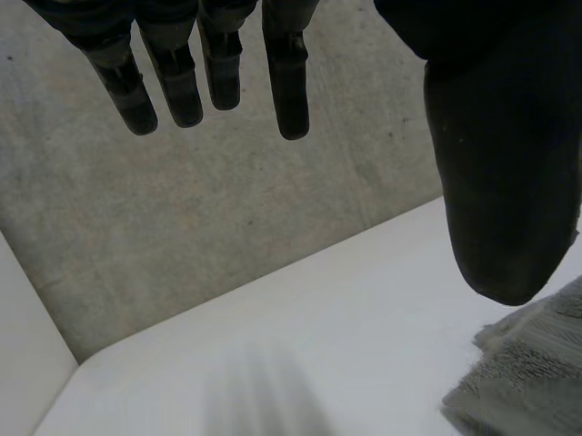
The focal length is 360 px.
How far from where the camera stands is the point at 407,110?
0.677m

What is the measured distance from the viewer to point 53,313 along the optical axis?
583 millimetres

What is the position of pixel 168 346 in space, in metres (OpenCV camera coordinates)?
(-0.177, 0.181, 0.512)

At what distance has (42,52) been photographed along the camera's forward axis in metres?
0.530

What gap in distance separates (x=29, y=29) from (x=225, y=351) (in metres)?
0.546

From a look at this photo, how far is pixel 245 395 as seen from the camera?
0.342 m

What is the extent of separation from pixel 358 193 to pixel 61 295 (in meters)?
0.544

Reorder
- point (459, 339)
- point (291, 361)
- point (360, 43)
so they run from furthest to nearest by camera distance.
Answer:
point (360, 43) > point (291, 361) > point (459, 339)

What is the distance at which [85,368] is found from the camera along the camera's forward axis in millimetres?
556

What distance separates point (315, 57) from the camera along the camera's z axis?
0.623 meters

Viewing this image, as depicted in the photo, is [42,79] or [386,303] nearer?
[386,303]

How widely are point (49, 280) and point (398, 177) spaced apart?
638mm

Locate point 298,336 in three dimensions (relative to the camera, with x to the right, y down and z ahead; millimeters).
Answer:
(8, 133, 409)

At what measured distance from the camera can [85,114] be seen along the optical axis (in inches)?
21.80

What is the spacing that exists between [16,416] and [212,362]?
0.238m

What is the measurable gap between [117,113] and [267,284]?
14.47 inches

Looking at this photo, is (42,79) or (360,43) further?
(360,43)

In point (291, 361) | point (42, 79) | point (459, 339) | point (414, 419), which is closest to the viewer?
point (414, 419)

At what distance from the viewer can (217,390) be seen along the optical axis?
0.366 m

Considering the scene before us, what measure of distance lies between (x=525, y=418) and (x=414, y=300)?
17.8cm

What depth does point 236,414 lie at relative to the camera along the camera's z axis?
32.1 centimetres

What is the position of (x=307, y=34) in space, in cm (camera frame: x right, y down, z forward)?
(2.8, -32.5, 61.5)

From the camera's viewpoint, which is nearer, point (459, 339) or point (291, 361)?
point (459, 339)
